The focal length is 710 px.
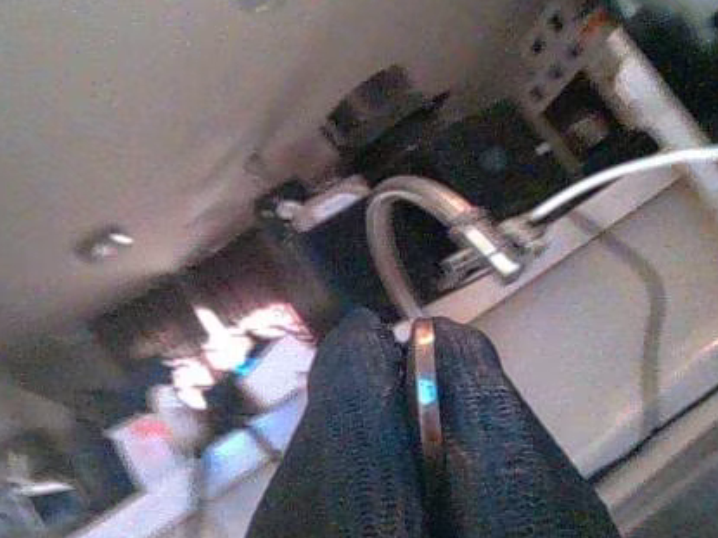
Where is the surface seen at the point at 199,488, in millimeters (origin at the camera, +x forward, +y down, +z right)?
(572, 184, -133)

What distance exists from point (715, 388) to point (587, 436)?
139 mm

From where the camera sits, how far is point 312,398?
78 mm

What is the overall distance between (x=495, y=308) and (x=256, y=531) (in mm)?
630

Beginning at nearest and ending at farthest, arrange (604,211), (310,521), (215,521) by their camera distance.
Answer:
(310,521)
(215,521)
(604,211)

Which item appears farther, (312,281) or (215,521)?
(312,281)

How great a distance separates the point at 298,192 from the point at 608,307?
0.412 m

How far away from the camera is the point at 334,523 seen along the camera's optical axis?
60 mm

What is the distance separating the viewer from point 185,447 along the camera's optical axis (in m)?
0.590

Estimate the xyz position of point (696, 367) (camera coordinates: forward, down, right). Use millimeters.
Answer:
(697, 99, 336)

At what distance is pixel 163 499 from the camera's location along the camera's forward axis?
1.860ft

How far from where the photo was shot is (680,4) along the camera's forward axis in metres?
0.595

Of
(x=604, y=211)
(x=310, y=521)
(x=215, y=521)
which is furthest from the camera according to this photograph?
(x=604, y=211)

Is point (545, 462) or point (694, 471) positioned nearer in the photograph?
point (545, 462)

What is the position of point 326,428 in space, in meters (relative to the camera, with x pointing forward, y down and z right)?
(0.070, 0.016, -0.003)

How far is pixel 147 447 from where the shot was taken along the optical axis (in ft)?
2.074

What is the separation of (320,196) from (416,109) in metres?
0.164

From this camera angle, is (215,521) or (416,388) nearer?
(416,388)

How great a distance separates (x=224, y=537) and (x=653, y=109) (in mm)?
551

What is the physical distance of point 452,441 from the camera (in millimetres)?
71

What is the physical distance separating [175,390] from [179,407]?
19 mm

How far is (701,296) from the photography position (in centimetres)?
72.3

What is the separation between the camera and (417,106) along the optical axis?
0.874 m
